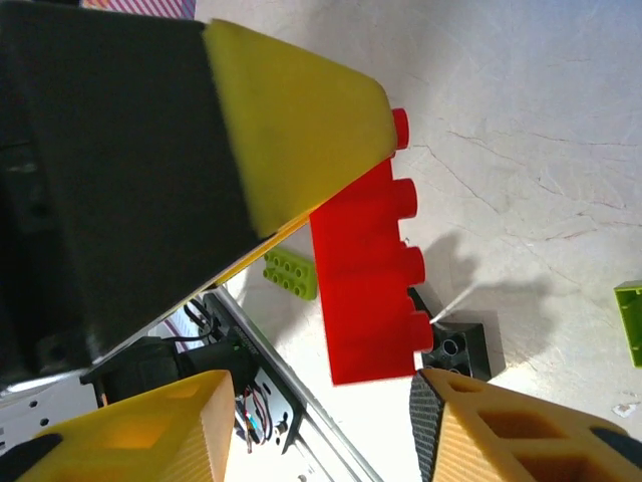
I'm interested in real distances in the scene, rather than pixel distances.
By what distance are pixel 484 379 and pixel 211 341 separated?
33.7 cm

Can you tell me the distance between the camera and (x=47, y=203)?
2.21 inches

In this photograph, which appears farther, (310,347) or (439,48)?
(310,347)

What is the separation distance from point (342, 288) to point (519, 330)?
16.1cm

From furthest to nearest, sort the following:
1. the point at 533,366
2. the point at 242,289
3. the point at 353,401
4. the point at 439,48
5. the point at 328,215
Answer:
the point at 242,289, the point at 353,401, the point at 439,48, the point at 533,366, the point at 328,215

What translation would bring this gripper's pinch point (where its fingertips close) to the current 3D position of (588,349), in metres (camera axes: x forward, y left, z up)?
(0.090, -0.126, -0.015)

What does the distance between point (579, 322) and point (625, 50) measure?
0.120m

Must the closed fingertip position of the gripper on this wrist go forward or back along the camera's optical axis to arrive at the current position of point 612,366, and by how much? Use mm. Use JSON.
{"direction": "forward", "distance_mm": 84}

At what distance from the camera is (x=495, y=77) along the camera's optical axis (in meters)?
0.204

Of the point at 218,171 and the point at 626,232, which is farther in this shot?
the point at 626,232

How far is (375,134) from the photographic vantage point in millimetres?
77

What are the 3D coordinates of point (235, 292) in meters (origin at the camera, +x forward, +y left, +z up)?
(0.446, 0.092, -0.057)

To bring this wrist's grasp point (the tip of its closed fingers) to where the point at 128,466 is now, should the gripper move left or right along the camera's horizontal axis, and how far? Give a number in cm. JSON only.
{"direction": "left", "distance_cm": 2.8}

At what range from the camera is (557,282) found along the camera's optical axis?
0.626 feet

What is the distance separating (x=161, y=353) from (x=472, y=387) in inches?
13.18

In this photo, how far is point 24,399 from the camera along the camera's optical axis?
0.303 meters

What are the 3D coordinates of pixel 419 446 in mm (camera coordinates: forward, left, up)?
(88, -23, -46)

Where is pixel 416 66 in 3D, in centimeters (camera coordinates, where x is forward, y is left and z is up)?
(23.9, -6.1, 10.7)

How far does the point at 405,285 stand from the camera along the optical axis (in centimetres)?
8.8

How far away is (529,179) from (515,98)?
4.1cm

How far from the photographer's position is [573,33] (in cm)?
17.6

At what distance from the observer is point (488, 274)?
0.217 metres

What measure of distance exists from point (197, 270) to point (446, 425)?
52 millimetres

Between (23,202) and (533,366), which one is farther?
(533,366)

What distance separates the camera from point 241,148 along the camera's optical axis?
61 mm

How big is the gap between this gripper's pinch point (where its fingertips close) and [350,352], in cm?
1.3

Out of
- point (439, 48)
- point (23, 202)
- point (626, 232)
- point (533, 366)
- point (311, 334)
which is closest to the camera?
point (23, 202)
